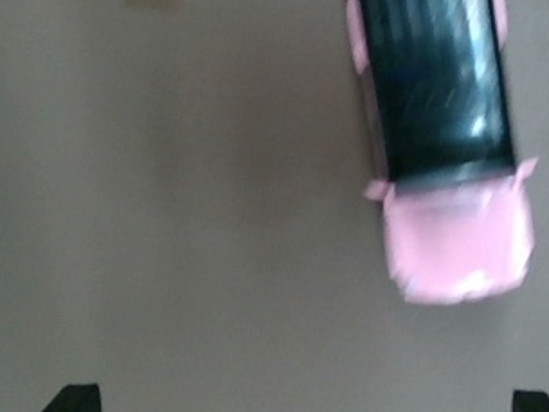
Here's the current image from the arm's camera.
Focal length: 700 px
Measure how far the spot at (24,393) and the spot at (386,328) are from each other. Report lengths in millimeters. 160mm
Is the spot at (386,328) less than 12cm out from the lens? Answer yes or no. No
